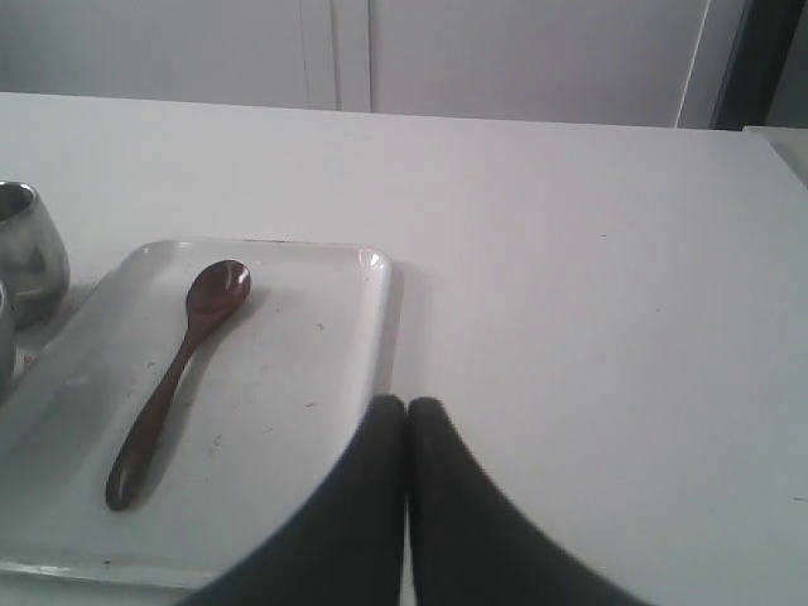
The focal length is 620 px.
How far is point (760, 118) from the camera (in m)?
1.03
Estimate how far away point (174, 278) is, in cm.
46.0
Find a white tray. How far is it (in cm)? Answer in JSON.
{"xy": [304, 393], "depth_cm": 36.2}
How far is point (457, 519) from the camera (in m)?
0.07
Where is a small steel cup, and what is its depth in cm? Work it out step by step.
Location: (25, 253)
Edge pixels: (35, 191), (35, 323)
Apparent span = 323 - 191 = 132 px
Physical span: about 8.7 cm
Depth = focal length * physical span / apparent span = 620 * 8.7 / 132 = 40.9 cm
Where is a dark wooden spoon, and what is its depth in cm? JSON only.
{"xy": [178, 369], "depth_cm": 37.1}
